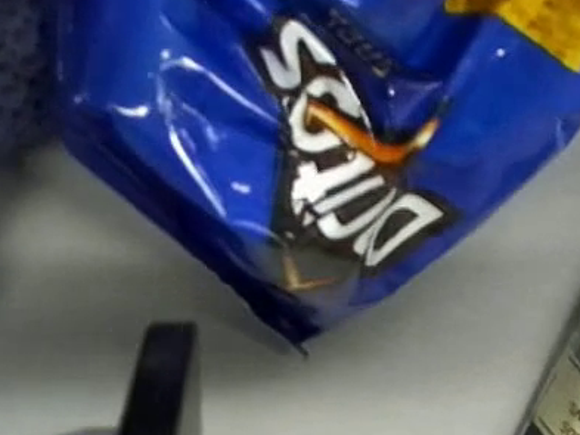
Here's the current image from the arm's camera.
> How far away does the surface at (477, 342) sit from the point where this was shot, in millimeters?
It's roughly 291mm from the lens.
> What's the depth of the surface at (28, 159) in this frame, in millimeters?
About 268mm from the camera.
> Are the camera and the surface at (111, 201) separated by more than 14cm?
yes
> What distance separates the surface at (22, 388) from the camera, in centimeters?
It's about 29.7cm away.
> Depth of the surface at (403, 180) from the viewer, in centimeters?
It's roughly 21.6cm from the lens.
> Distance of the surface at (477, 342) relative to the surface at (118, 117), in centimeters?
Looks like 13.3cm.
